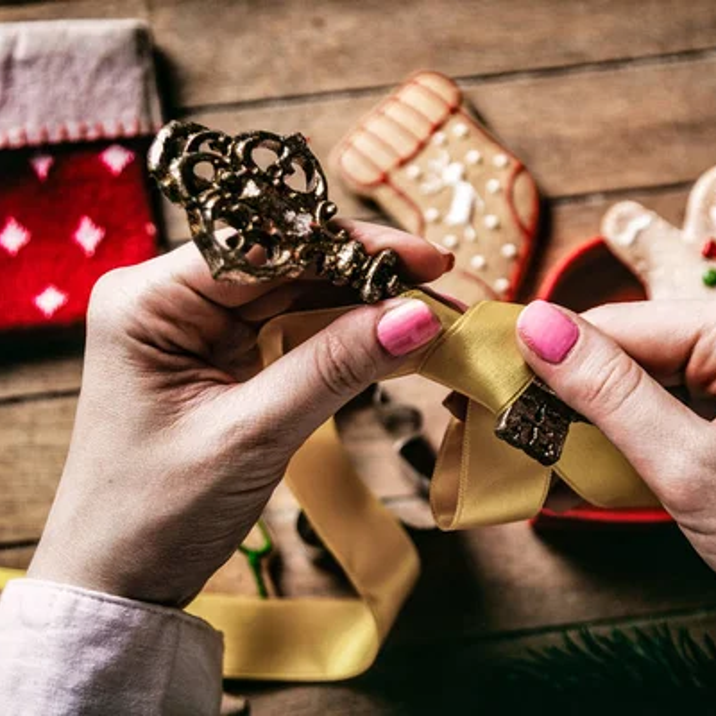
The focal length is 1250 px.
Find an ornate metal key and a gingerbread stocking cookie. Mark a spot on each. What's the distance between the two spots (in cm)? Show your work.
Ornate metal key: pixel (296, 237), depth: about 33.4 cm
Gingerbread stocking cookie: pixel (446, 185), depth: about 46.9 cm
Difference in the image plane: about 4.6 cm
Depth difference = 46.9 - 33.4 = 13.5 cm
Total distance = sqrt(difference in the image plane^2 + depth difference^2) = sqrt(4.6^2 + 13.5^2) = 14.3 cm
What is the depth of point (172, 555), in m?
0.37
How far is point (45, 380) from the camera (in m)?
0.46
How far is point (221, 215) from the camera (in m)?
0.32
